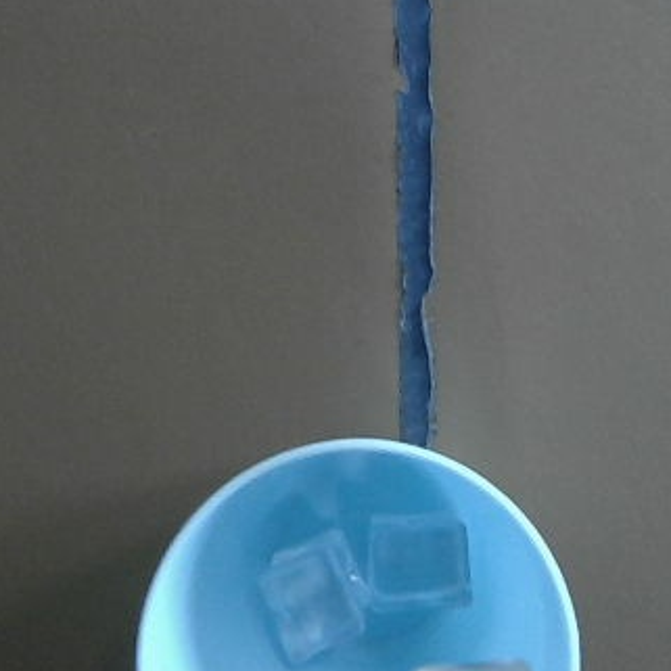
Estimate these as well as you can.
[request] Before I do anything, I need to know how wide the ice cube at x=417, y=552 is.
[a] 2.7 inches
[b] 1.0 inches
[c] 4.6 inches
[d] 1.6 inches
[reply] b
